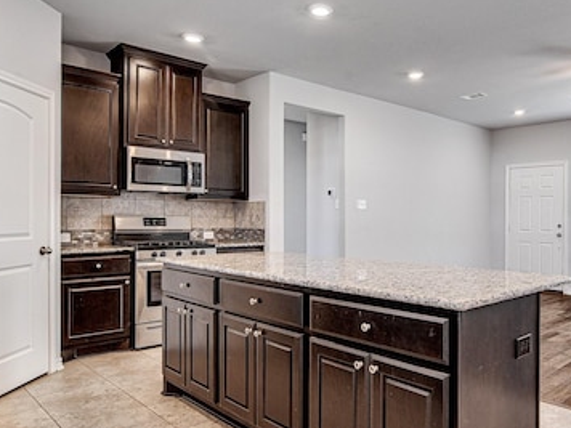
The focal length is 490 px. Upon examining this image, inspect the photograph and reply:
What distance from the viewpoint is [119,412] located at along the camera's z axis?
305cm

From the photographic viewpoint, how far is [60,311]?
4000 mm

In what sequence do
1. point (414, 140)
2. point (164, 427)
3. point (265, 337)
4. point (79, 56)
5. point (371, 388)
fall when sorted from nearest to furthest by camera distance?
point (371, 388)
point (265, 337)
point (164, 427)
point (79, 56)
point (414, 140)

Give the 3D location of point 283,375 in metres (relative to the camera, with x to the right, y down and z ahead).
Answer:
(0.00, 0.74, 2.24)

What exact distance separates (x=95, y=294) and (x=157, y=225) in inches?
40.8

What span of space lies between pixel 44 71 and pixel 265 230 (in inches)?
91.7

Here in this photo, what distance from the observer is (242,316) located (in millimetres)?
2519

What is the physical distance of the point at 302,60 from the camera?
4.75 meters

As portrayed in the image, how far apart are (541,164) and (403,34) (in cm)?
448

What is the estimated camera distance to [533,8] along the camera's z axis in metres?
3.32

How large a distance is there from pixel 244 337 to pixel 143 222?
282 centimetres

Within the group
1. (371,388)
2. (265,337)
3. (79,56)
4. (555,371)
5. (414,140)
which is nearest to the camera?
(371,388)

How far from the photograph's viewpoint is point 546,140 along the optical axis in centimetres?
714

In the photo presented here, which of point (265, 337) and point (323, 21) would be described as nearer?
point (265, 337)

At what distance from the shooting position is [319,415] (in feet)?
6.71

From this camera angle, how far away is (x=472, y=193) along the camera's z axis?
750cm

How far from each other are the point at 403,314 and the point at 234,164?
3.86 metres

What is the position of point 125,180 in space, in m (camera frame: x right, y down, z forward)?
(-1.34, -0.28, 4.52)

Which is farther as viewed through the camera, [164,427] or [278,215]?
[278,215]

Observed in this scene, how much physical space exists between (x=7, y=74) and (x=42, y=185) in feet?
2.49

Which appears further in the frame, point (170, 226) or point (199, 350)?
point (170, 226)

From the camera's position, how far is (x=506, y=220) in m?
7.62

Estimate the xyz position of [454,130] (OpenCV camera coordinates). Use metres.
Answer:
(2.59, -1.27, 7.21)
